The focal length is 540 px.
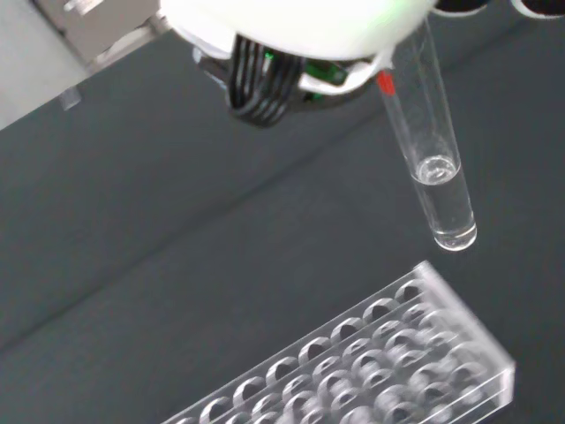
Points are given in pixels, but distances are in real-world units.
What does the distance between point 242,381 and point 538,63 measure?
39.7cm

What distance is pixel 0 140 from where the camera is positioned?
27.37 inches

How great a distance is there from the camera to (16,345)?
500 mm

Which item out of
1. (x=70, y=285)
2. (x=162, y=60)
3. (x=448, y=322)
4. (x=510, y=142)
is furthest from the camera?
(x=162, y=60)

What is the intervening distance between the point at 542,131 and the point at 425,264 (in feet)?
0.676

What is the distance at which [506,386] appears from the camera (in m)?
0.345

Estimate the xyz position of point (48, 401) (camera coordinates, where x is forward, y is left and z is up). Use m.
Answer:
(0.457, 0.199, -0.159)

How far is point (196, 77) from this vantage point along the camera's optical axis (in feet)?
2.133

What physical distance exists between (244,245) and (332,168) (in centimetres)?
11.0

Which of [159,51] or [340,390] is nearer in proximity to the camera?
[340,390]

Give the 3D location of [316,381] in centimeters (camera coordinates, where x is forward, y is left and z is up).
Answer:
(37.5, -2.2, -11.7)

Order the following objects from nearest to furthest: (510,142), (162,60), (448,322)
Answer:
(448,322) < (510,142) < (162,60)

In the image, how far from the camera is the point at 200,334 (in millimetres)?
450

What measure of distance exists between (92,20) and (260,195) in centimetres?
108.2

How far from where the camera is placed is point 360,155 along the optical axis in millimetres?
507

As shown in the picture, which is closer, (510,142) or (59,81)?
(510,142)

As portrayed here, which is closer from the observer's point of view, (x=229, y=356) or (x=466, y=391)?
(x=466, y=391)

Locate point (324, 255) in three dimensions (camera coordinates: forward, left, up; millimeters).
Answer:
(458, -34, -37)

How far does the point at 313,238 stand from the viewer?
1.545 feet

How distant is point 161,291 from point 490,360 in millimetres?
285

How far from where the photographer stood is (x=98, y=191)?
23.11 inches

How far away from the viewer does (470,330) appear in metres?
0.324

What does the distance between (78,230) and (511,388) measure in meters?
0.428
